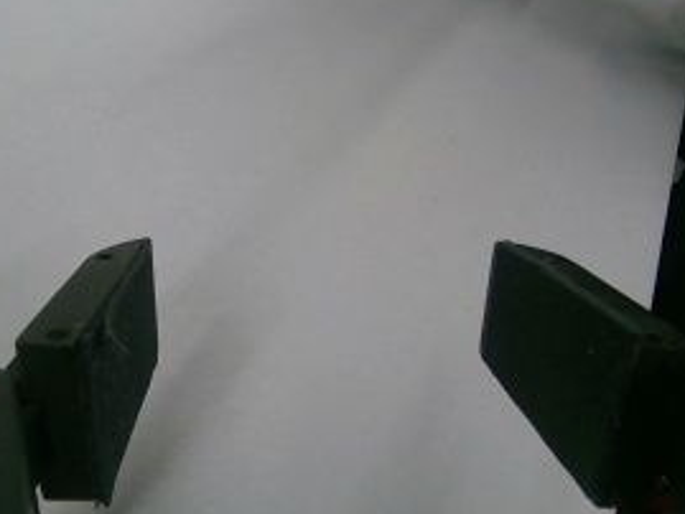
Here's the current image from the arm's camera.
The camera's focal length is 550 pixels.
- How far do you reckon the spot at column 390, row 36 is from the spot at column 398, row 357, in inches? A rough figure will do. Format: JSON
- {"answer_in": 6}
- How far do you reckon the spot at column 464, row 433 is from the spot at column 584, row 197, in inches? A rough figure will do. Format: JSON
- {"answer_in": 6}
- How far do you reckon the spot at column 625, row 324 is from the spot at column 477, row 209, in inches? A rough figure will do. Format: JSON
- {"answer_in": 6}
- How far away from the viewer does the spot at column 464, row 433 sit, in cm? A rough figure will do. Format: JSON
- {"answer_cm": 18}
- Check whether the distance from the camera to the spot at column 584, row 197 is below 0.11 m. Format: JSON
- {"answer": false}
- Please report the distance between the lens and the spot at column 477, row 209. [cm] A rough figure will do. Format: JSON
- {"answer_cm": 23}
